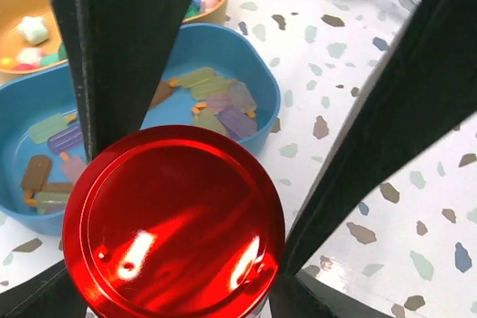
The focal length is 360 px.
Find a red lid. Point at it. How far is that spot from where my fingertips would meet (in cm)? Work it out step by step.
Where the fingertips would meet: pixel (178, 260), depth: about 14.8 cm
Red lid: pixel (172, 228), depth: about 9.6 cm
Ahead = object depth - fingertip depth = 9.6 - 14.8 = -5.2 cm
Right of the fingertips: about 0.1 cm
Down from the fingertips: about -1.7 cm
Distance = sqrt(ahead^2 + right^2 + down^2) = sqrt((-5.2)^2 + 0.1^2 + (-1.7)^2) = 5.5 cm
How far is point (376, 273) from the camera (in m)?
0.227
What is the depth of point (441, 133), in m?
0.061
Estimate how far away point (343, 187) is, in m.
0.077
